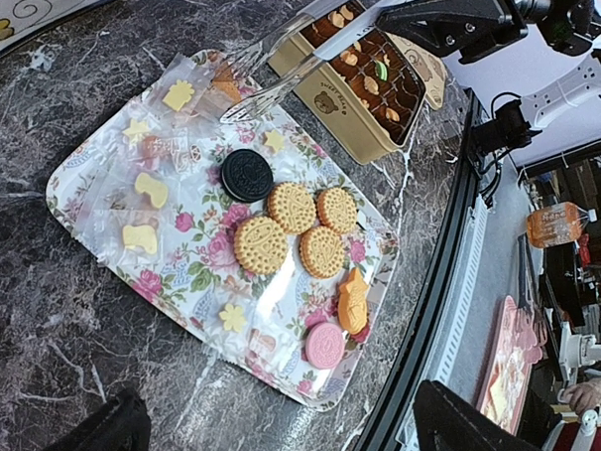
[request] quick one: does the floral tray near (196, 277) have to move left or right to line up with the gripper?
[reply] right
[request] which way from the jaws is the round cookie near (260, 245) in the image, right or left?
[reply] left
